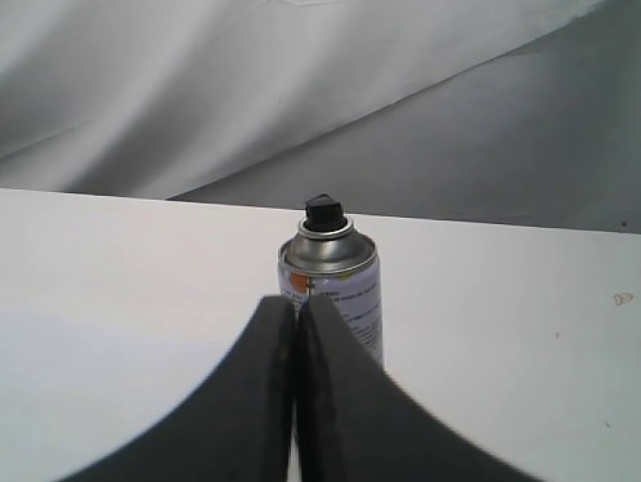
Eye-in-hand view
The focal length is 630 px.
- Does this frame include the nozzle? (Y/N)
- Y
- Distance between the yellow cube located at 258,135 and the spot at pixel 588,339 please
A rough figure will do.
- not in frame
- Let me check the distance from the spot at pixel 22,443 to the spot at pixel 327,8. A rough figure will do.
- 28 inches
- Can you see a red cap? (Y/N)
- N
